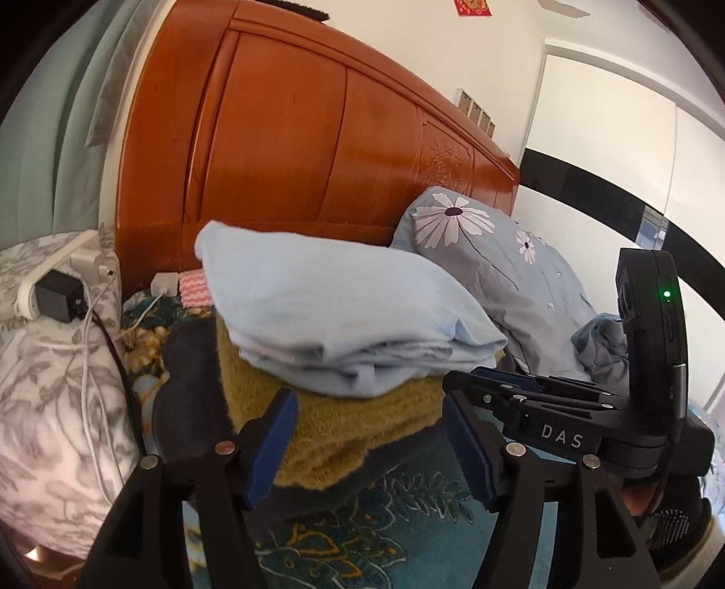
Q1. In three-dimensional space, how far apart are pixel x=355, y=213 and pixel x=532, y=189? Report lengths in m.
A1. 1.550 m

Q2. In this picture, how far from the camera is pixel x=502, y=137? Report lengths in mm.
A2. 1237 mm

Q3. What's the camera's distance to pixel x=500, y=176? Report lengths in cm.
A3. 111.6 cm

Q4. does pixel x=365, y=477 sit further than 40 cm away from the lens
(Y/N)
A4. N

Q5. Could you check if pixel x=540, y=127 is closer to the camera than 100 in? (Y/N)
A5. Y

